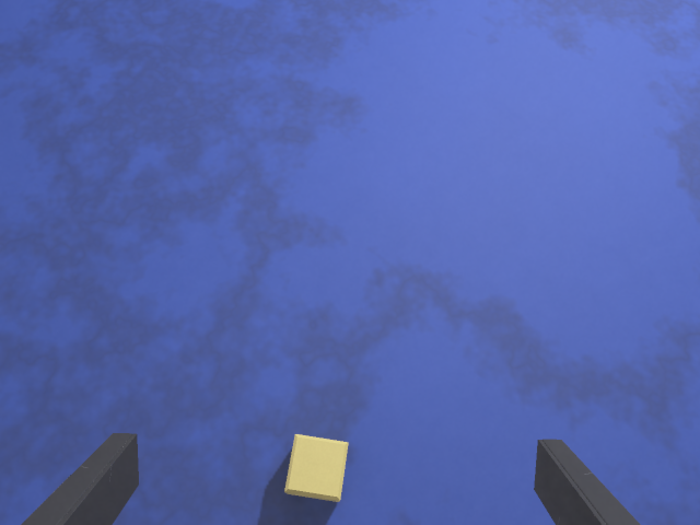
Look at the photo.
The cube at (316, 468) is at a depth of 20.1 centimetres.
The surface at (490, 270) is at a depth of 26.3 centimetres.
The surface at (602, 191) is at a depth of 28.6 centimetres.
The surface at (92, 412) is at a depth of 22.6 centimetres.
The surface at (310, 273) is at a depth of 25.7 centimetres.
